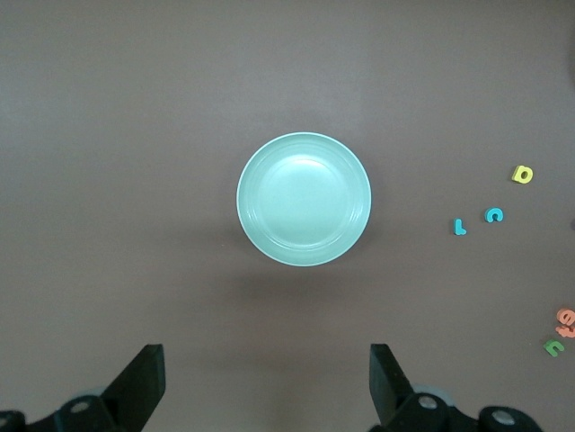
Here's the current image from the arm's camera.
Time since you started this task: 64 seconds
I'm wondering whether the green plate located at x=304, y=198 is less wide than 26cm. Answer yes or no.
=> yes
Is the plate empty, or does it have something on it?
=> Empty
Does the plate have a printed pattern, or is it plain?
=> The plate is plain, with a glossy finish and no printed pattern.
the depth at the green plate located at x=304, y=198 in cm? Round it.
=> 53cm
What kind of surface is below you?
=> A plain grey-brown surface
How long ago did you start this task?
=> 64 seconds ago
